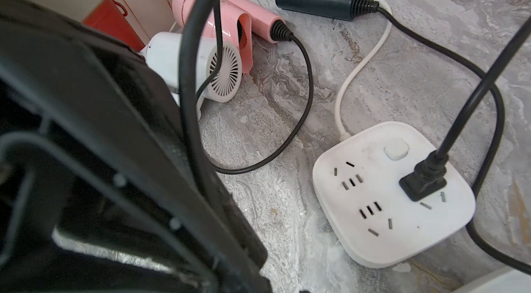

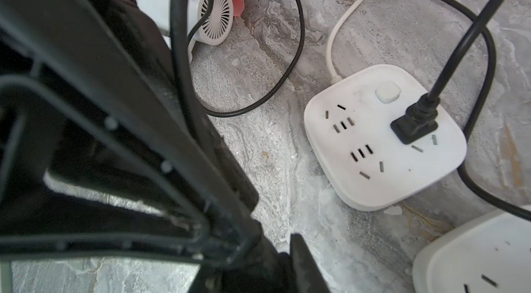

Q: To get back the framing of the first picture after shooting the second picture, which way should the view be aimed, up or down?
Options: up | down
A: up
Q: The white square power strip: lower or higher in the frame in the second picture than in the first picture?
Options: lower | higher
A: higher
